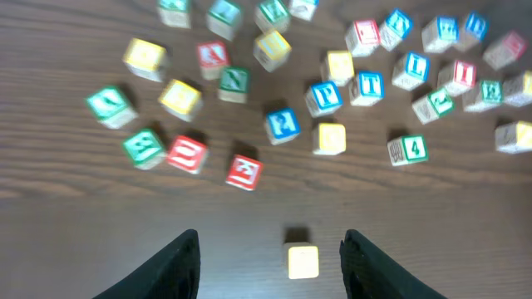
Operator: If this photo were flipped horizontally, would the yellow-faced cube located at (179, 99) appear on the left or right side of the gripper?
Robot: Right
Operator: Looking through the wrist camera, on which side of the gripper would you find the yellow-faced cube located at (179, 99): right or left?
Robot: Left
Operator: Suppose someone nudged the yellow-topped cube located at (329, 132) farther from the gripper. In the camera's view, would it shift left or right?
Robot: Right
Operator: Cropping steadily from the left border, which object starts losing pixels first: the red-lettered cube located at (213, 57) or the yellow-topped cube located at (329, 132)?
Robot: The red-lettered cube
